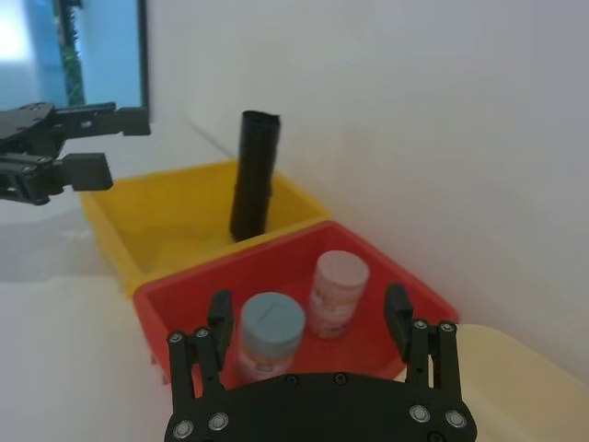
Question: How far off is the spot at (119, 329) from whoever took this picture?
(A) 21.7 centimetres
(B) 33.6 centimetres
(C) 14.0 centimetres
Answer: B

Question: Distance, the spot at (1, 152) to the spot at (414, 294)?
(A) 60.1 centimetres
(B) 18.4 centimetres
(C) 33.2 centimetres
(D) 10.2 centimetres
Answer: C

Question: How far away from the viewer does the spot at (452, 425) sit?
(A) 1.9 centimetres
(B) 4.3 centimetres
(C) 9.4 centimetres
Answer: C

